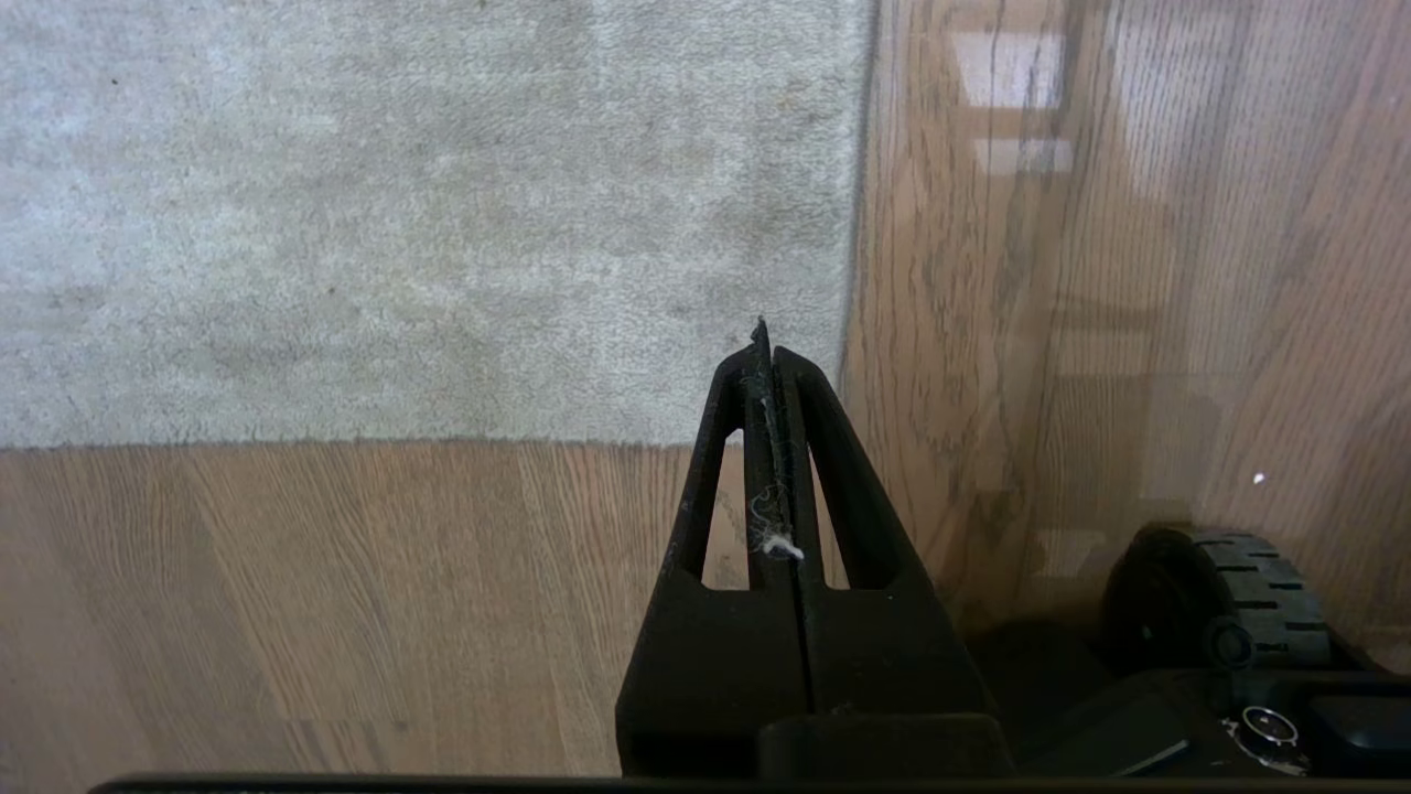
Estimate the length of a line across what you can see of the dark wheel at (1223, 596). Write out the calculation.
Actual span: about 13.4 cm
Edge pixels: (1104, 599), (1313, 595)
Apparent span = sqrt((1313 - 1104)^2 + (599 - 595)^2) = 209 px
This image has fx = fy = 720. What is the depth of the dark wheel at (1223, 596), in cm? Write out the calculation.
Distance from the camera = focal length * actual span / apparent span = 720 * 13.4 / 209 = 46.2 cm
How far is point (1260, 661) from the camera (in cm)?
41.6
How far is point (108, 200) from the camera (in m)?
0.448
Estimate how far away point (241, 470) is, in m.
0.541
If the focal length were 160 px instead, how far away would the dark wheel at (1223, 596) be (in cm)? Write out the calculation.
Distance from the camera = focal length * actual span / apparent span = 160 * 13.4 / 209 = 10.3 cm
